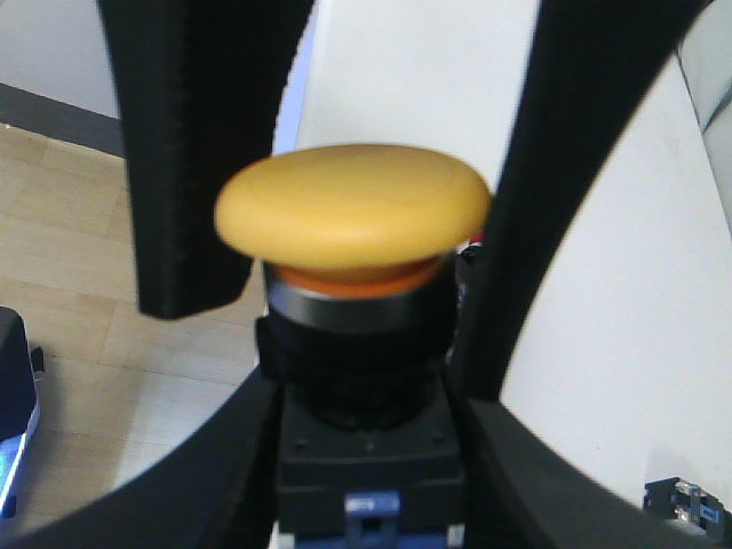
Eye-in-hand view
- Tell which is farther away: the spot at pixel (111, 500) or the spot at pixel (334, 420).
- The spot at pixel (334, 420).
- What's the camera depth reading for the spot at pixel (681, 68)?
- 0.714 m.
- Has the spot at pixel (431, 405) got more than 0.05 m of space between it and the camera? Return a boolean.
- True
- how far away is the spot at pixel (483, 121) from the camera in this shot
- 0.530 m.
